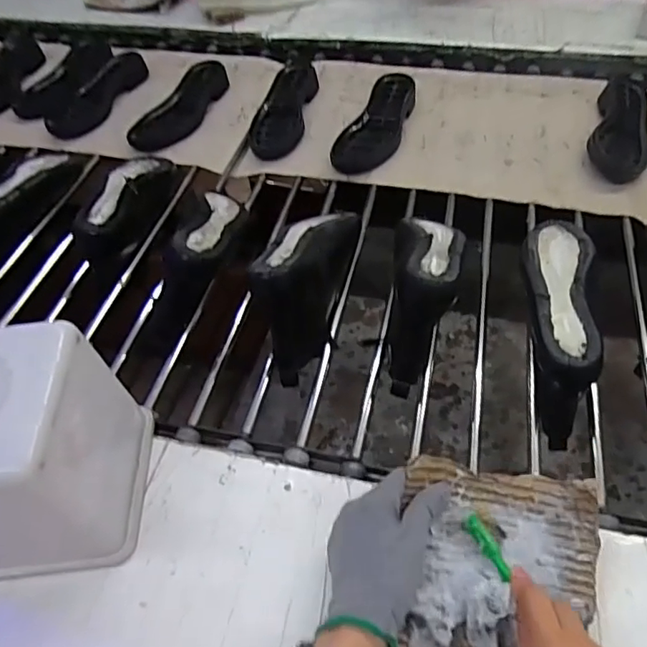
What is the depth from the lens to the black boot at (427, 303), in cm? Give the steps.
Edges: (432, 221), (405, 398)
True size parallel to the image plane ≈ 19.7 cm
Size in pixels = √((432 - 405)² + (398 - 221)²) = 179 px
Focal length ≈ 540 px
Depth = focal length · true size / size in pixels = 540 · 19.7 / 179 = 59.4 cm
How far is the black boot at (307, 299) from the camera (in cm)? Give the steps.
Edges: (334, 212), (287, 387)
True size parallel to the image plane ≈ 20.6 cm
Size in pixels = √((334 - 287)² + (387 - 212)²) = 181 px
Depth = focal length · true size / size in pixels = 540 · 20.6 / 181 = 61.5 cm
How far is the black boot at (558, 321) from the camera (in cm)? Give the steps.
Edges: (545, 221), (565, 450)
True size parallel to the image plane ≈ 25.8 cm
Size in pixels = √((565 - 545)² + (450 - 221)²) = 230 px
Depth = focal length · true size / size in pixels = 540 · 25.8 / 230 = 60.6 cm
